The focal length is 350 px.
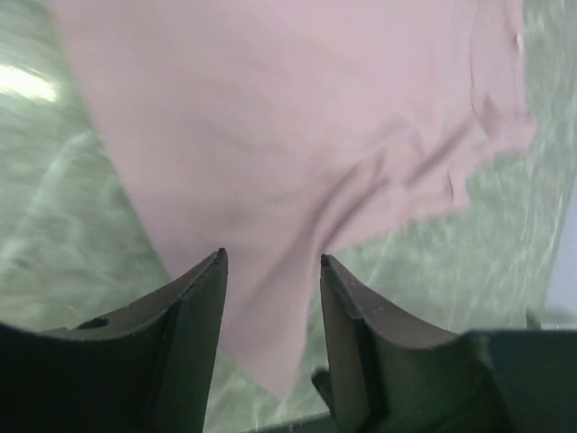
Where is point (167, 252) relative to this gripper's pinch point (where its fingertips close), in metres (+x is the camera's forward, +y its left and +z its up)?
(0.098, 0.078, -0.006)

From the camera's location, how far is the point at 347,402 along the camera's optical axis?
0.083m

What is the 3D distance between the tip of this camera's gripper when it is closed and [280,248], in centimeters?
15.0

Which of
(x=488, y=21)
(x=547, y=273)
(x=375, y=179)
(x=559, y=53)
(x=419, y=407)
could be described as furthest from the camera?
(x=547, y=273)

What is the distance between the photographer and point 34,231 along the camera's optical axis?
0.202 metres

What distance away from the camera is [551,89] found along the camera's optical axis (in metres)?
0.525

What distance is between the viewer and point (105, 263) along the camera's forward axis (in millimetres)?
226

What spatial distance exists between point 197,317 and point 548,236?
27.28 inches

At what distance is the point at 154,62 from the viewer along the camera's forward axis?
8.80 inches

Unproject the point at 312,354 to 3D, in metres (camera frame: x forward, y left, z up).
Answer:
(0.339, -0.024, -0.130)

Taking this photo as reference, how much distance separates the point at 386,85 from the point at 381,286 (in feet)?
0.673

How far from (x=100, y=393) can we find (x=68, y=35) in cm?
21.4

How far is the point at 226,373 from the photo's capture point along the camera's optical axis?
28.9 centimetres

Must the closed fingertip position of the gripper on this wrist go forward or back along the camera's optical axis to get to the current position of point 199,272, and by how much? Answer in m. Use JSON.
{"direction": "back", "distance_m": 0.032}

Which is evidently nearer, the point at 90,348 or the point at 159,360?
the point at 90,348

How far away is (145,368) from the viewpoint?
66mm

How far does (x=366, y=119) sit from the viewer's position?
1.081ft

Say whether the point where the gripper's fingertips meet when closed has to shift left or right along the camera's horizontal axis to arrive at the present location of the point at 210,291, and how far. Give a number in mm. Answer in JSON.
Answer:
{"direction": "left", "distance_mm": 19}

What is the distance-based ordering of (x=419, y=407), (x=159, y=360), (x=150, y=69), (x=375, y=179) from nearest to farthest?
(x=419, y=407)
(x=159, y=360)
(x=150, y=69)
(x=375, y=179)

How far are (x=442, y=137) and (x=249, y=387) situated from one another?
33.0 cm

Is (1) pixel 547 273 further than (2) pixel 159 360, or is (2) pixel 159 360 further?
(1) pixel 547 273

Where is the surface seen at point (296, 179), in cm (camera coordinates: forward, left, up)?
(29.7, -0.8, 3.3)

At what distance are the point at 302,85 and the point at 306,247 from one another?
0.450ft

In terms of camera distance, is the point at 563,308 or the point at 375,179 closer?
the point at 375,179

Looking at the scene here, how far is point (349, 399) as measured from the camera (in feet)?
0.267

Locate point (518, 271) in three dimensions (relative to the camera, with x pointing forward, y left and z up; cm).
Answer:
(55.9, -37.1, -8.4)

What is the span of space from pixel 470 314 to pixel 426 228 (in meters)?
0.180
